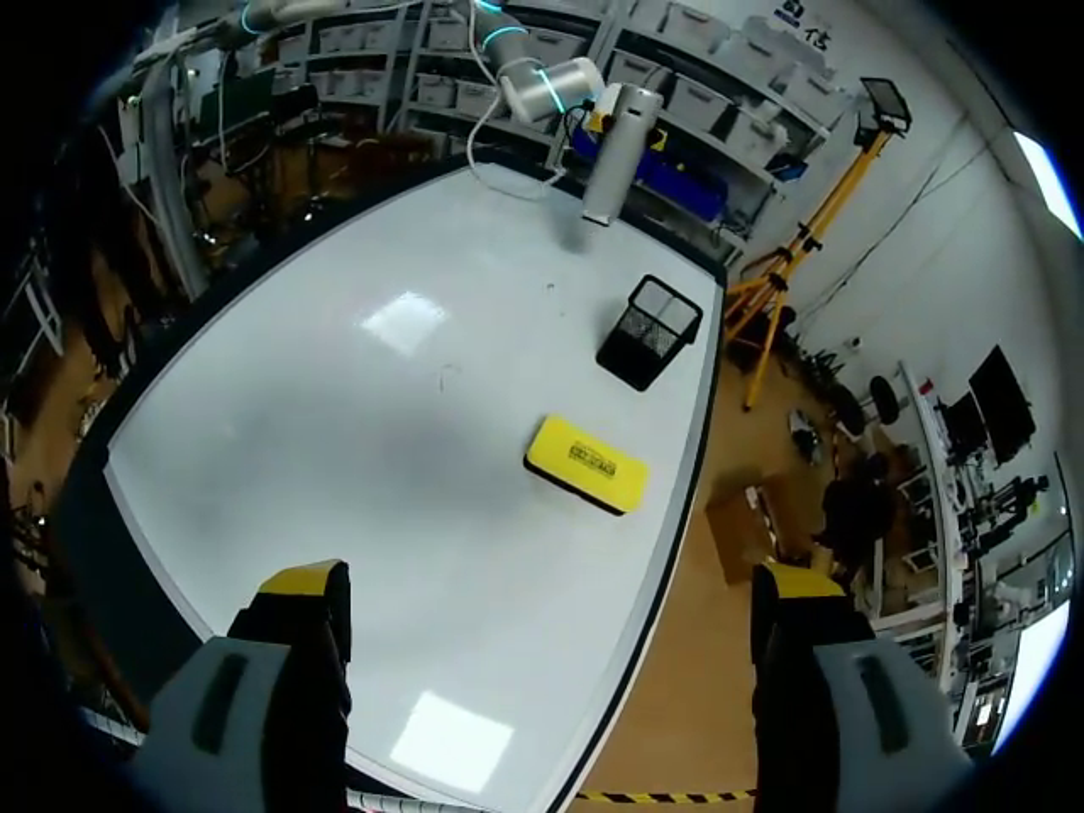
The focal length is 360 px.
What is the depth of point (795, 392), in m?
1.990
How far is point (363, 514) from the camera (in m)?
0.255
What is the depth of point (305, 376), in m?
0.295
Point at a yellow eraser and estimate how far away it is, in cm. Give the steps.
Location: (566, 456)
Opposite edges: (536, 439), (641, 496)
Apparent size = sqrt((641 - 536)**2 + (496 - 439)**2) = 119 px
Physical size ~ 11.0 cm
Distance from the camera = focal length * physical size / apparent size = 360 * 11.0 / 119 = 33.3 cm
